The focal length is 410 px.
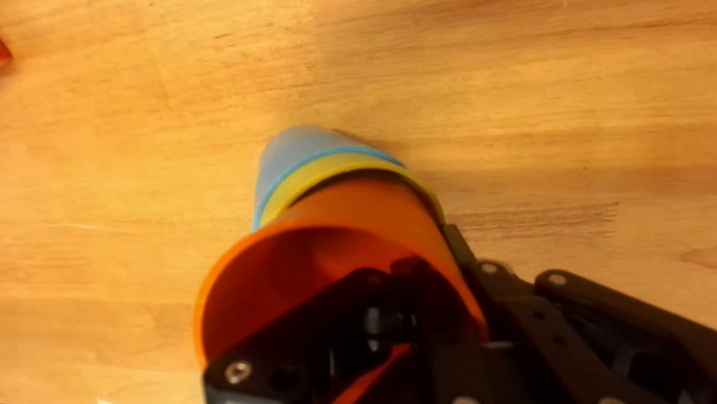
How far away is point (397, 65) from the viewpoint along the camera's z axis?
22.4 cm

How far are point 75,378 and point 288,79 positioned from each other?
38.9 centimetres

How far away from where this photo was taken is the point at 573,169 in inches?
8.78

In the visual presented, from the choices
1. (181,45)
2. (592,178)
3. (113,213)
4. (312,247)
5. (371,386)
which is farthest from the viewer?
(113,213)

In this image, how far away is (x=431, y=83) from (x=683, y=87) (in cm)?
12.0

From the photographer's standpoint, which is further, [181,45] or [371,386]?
[181,45]

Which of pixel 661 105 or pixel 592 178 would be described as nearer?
pixel 661 105

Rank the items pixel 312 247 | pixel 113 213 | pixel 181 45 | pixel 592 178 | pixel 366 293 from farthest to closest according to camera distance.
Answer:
pixel 113 213
pixel 181 45
pixel 592 178
pixel 312 247
pixel 366 293

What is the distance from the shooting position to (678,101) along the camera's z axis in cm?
19.9

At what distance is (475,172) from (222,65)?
16.4cm

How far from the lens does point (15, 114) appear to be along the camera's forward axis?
30.2 cm

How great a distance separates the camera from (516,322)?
0.096m

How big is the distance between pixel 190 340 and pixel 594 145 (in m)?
0.335

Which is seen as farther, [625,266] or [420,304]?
[625,266]

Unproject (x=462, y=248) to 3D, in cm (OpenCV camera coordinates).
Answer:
(3.6, 1.6, 14.5)

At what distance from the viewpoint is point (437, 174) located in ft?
0.796

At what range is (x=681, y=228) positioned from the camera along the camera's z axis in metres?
0.222

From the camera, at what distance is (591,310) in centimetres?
10.8

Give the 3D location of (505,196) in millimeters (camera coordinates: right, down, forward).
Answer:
(84, -5, 238)

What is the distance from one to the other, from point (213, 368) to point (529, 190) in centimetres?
19.9

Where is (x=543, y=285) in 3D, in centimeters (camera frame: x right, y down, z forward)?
(5.3, 2.3, 11.9)

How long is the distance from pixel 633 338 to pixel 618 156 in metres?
0.145

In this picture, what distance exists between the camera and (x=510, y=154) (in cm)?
22.8
